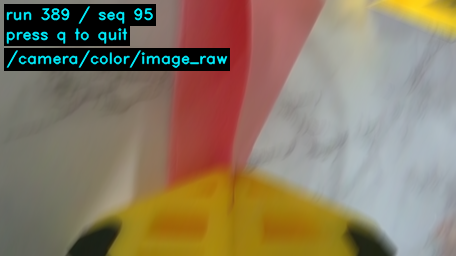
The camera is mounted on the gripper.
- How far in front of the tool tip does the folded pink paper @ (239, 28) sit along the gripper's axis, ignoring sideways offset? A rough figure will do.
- Looks like 2 cm.
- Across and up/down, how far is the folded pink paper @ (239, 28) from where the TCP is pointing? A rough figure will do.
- 0 cm right and 4 cm up should do it.
